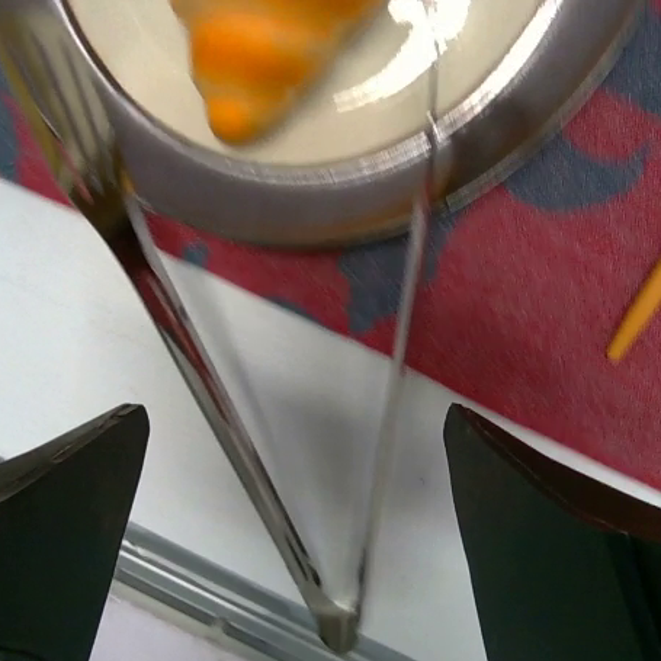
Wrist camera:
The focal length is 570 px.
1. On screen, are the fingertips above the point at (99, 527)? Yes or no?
Yes.
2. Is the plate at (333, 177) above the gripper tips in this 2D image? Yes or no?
Yes.
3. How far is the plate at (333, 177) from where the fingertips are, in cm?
9.1 centimetres.
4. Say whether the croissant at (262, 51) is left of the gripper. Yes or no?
Yes.
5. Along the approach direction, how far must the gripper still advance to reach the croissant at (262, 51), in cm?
9.3 centimetres.
